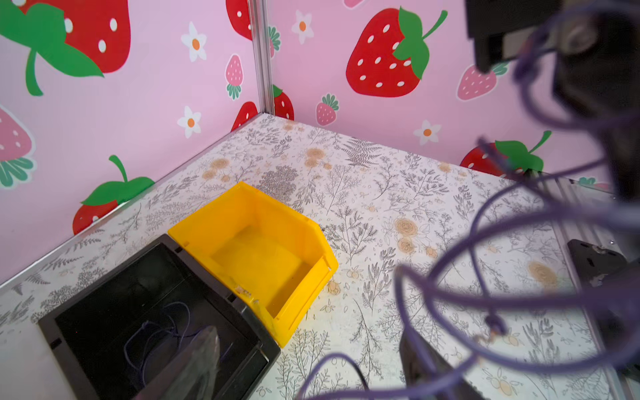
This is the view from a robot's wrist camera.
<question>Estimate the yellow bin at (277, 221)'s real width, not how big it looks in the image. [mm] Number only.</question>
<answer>116</answer>
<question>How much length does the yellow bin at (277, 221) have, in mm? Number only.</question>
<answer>177</answer>
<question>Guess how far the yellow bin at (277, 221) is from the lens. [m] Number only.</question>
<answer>0.319</answer>
